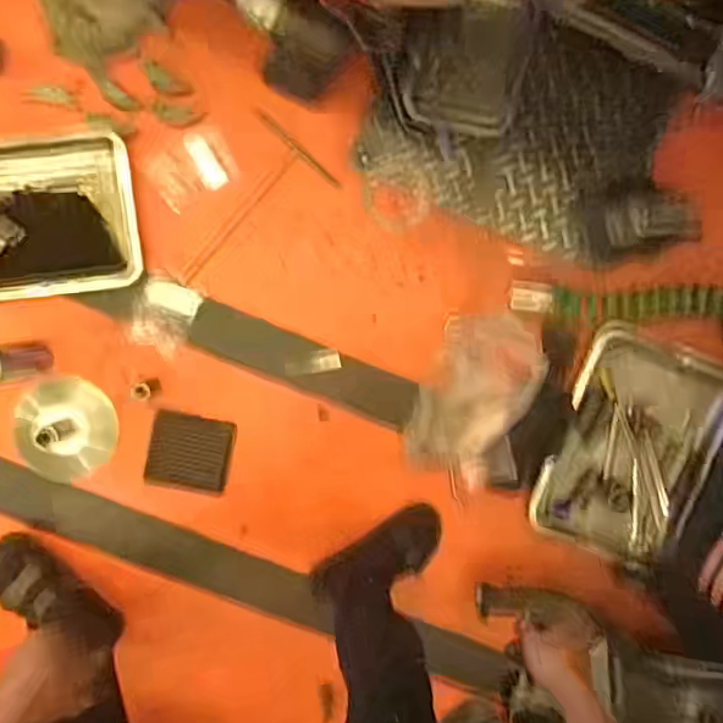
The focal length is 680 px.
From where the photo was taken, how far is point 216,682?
3.970 feet

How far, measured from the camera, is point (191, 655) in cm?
121.3

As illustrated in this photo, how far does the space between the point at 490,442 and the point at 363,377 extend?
0.253 metres

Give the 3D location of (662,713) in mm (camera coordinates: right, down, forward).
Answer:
(520, 608, 1178)

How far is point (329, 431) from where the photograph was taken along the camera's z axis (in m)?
1.250

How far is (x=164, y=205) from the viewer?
1.167 m

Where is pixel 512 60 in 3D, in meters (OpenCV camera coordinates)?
(0.254, -0.507, 1.149)

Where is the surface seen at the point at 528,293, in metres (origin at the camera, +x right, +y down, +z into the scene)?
(0.296, -0.120, 1.212)

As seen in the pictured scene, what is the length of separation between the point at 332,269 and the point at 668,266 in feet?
1.995

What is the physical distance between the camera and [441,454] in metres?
1.226

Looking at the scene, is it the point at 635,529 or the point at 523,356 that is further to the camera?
the point at 635,529

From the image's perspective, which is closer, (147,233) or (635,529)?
(147,233)

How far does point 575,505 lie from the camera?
127.0 cm

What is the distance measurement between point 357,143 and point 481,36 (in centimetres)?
26.9

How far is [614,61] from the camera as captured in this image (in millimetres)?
1171

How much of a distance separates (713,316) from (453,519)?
0.597 m

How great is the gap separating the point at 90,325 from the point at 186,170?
12.50 inches

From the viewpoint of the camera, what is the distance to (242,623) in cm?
126.7

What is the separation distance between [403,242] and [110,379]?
571 mm

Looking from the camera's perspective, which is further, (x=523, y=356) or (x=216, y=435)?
(x=216, y=435)

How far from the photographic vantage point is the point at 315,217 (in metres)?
1.200
